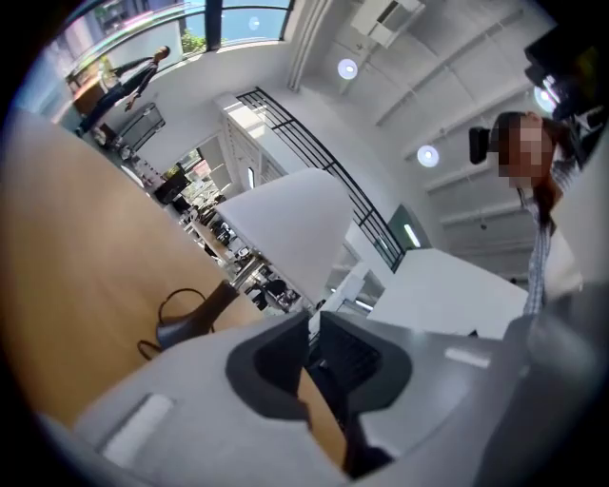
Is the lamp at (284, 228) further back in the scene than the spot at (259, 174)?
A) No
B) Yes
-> A) No
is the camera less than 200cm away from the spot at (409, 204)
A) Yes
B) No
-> B) No
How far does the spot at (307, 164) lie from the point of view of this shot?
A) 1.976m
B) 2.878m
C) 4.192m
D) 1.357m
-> B) 2.878m
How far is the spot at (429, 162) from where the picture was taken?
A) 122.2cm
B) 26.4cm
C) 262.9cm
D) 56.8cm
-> C) 262.9cm
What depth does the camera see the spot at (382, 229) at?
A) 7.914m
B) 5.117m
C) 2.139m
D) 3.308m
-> D) 3.308m
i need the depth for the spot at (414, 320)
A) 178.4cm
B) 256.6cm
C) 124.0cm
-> A) 178.4cm
